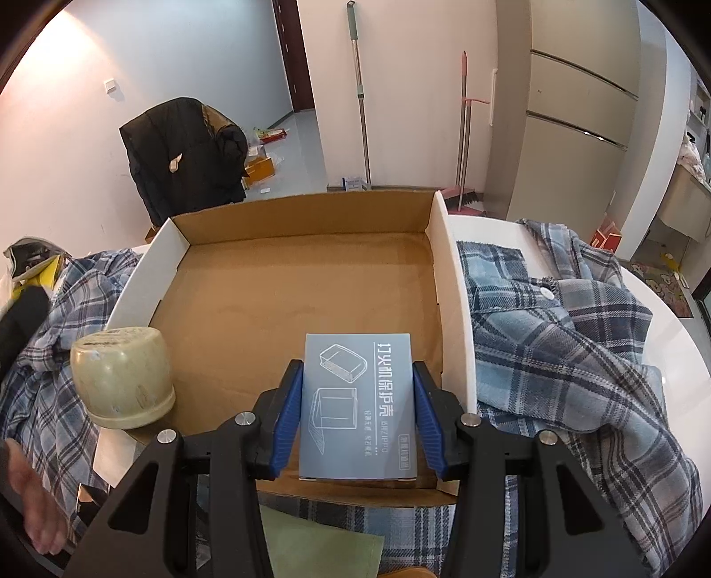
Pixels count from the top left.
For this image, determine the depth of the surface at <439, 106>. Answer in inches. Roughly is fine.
42 in

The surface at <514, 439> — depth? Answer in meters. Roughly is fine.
0.06 m

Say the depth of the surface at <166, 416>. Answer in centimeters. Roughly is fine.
14 cm

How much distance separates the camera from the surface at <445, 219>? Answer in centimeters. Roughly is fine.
16 cm

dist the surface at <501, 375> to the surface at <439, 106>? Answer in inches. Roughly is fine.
55 in

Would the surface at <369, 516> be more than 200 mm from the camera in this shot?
no

